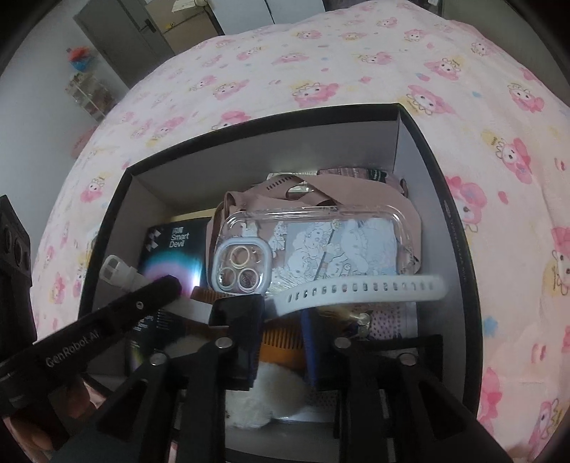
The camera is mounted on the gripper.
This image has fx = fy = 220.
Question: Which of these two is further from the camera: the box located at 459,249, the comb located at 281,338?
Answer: the comb

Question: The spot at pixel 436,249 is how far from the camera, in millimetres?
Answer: 116 millimetres

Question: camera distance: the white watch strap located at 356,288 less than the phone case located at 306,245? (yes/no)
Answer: yes

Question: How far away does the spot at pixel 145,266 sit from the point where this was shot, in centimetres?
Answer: 21.8 centimetres

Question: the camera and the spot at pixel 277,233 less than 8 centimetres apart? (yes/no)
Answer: no

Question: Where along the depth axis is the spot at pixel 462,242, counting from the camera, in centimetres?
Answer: 8.3 centimetres

